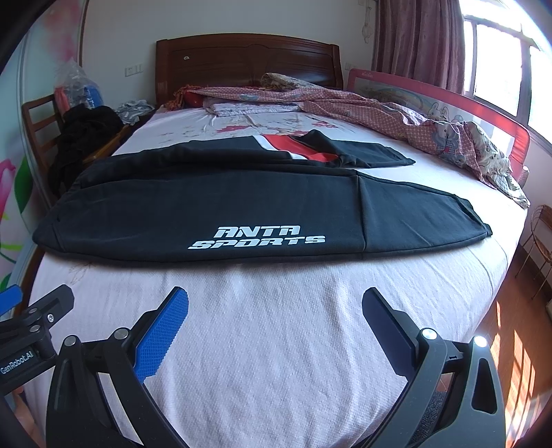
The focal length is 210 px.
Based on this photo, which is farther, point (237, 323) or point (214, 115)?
point (214, 115)

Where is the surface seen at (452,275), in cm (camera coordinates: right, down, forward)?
(22.2, 5.7, 19.7)

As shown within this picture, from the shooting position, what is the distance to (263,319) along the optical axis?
0.164 meters

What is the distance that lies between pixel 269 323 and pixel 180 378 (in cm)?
8.5

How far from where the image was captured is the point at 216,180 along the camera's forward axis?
0.318 metres

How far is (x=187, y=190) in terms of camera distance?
0.294 meters

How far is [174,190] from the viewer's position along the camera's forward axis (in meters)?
0.295

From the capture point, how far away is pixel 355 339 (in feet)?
0.493

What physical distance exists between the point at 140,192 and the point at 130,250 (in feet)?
0.455

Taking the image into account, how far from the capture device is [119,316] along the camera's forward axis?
0.473 ft

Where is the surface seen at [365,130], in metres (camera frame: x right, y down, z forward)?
(0.355, -0.400, 0.729)

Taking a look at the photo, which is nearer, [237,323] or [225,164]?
[237,323]

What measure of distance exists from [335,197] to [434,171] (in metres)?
0.429

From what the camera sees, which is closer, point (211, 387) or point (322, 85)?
point (211, 387)

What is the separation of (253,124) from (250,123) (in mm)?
31

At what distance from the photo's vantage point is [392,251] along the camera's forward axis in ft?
0.702

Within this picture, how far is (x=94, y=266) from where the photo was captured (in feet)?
0.590

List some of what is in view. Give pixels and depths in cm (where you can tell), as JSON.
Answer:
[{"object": "brown wooden slatted chair", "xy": [38, 121]}, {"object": "crumpled pink patterned quilt", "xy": [397, 107], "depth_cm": 71.4}, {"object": "dark red-brown carved wooden headboard", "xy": [248, 59], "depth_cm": 138.5}]
